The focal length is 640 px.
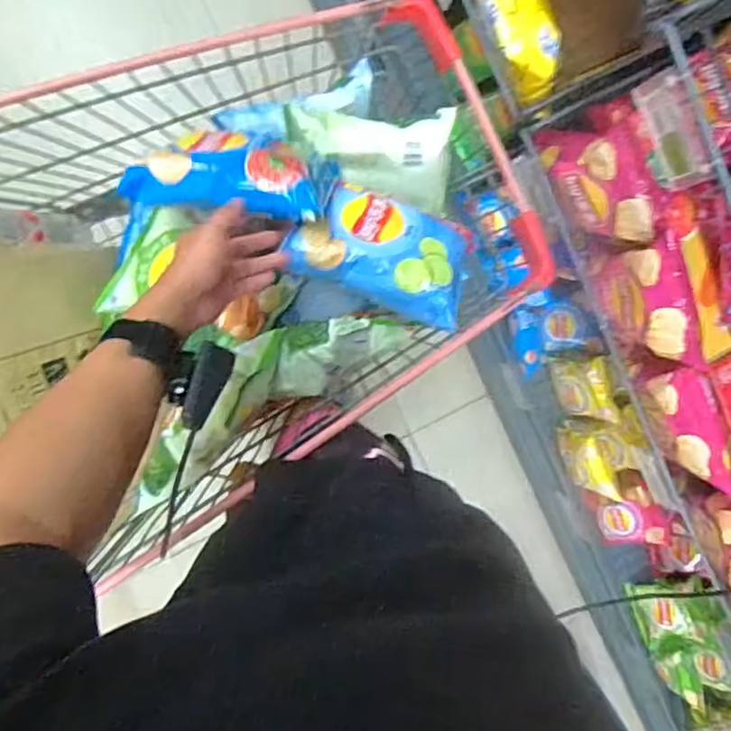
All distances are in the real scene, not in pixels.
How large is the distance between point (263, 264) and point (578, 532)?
895 mm

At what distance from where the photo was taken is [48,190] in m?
0.804

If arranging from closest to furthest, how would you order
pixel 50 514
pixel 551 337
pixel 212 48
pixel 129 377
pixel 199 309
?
pixel 50 514 → pixel 129 377 → pixel 199 309 → pixel 212 48 → pixel 551 337

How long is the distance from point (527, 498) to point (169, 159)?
3.540 ft

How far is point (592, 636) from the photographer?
1.416 metres

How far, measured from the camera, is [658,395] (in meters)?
0.799

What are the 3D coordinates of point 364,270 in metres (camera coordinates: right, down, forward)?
(-0.001, -0.100, 0.664)

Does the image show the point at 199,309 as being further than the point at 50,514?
Yes

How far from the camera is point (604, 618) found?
1.334 metres

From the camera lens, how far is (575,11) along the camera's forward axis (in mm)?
853

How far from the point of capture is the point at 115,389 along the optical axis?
1.429ft

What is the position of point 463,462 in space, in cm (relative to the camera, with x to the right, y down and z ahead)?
(21.8, 21.6, 141.2)

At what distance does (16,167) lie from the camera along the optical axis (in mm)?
688

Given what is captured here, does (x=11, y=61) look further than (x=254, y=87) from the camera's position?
Yes

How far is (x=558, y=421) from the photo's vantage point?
1.229m

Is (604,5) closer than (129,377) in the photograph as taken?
No

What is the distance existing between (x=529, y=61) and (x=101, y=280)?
58.0 cm

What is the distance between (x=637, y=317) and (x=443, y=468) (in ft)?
2.310

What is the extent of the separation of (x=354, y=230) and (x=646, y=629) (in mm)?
1047

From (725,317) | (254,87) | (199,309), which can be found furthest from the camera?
(725,317)

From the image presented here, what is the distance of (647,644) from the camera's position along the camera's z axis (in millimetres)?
1254

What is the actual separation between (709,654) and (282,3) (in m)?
1.561

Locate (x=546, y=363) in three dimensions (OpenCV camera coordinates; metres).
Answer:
(0.347, -0.004, 1.218)
